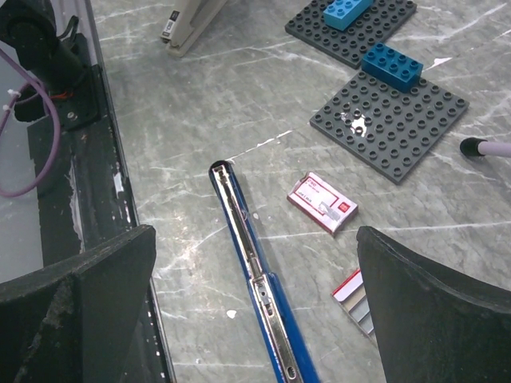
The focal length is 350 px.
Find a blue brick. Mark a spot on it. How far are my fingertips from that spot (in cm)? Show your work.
Where the fingertips would meet: pixel (254, 233), depth ≈ 14.9 cm
Blue brick: pixel (387, 65), depth ≈ 40.4 cm
Ahead = object depth - fingertip depth = 40.4 - 14.9 = 25.5 cm
Right of the fingertips ≈ 14.6 cm
Down from the fingertips ≈ -16.4 cm
Distance = √(ahead² + right² + down²) = √(25.5² + 14.6² + (-16.4)²) = 33.7 cm
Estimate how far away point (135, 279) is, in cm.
12.6
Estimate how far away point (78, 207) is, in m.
0.44
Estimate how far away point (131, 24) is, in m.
0.58
